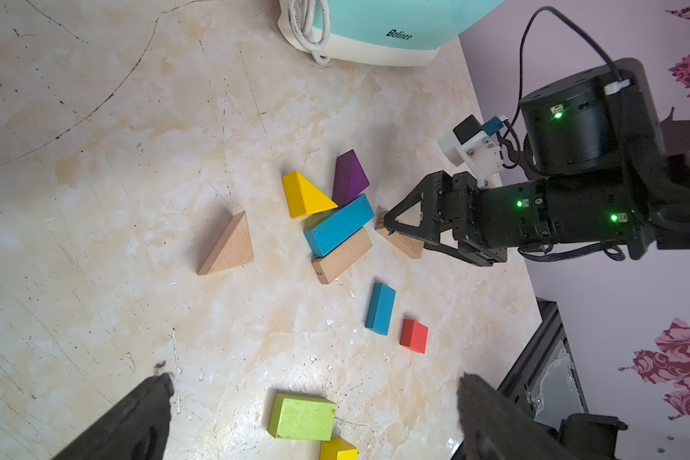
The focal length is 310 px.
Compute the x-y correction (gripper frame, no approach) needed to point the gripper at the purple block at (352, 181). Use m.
0.049 m to the right / 0.027 m down.
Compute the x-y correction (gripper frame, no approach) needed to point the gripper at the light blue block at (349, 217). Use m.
0.046 m to the right / 0.060 m down.
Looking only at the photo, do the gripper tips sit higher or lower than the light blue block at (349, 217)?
Lower.
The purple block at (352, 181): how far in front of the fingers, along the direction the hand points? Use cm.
About 25.3 cm.
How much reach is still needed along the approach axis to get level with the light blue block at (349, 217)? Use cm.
About 23.8 cm.
